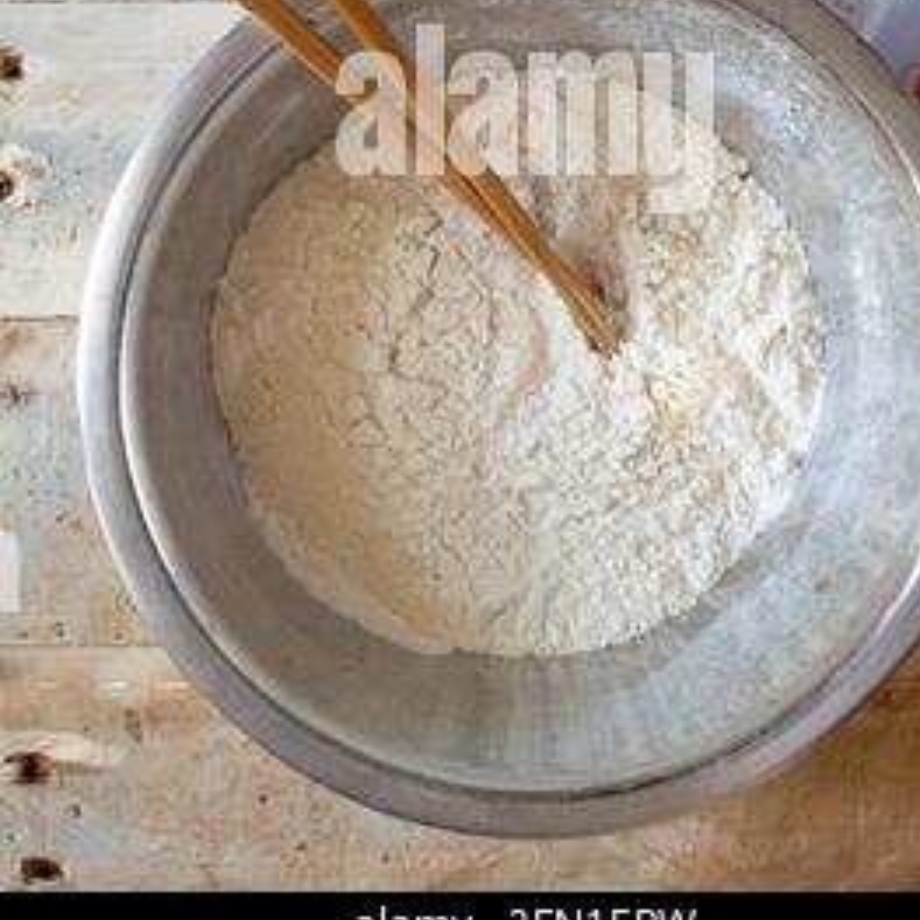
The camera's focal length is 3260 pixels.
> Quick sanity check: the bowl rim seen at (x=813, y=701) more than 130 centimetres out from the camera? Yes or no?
no
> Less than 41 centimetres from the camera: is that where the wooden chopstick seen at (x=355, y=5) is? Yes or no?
no
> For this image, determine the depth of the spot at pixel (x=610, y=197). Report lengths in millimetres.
approx. 1068 millimetres
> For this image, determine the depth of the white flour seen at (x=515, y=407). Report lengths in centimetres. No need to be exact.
approx. 105 centimetres
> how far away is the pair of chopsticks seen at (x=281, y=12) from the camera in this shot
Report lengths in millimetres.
approx. 939 millimetres
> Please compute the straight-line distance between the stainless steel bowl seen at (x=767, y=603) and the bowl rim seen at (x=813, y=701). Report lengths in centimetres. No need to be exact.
approx. 7 centimetres
